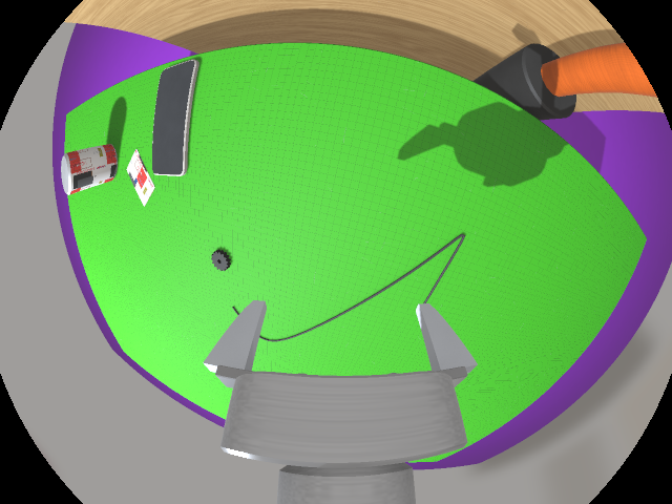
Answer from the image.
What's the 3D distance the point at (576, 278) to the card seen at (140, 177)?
71.4 cm.
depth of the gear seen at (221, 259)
26.9 cm.
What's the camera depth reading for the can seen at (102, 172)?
21.4 cm.
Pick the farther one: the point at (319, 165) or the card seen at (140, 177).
The card seen at (140, 177).
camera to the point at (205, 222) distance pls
25.9 cm.
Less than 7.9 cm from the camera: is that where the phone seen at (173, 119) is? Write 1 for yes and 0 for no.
0
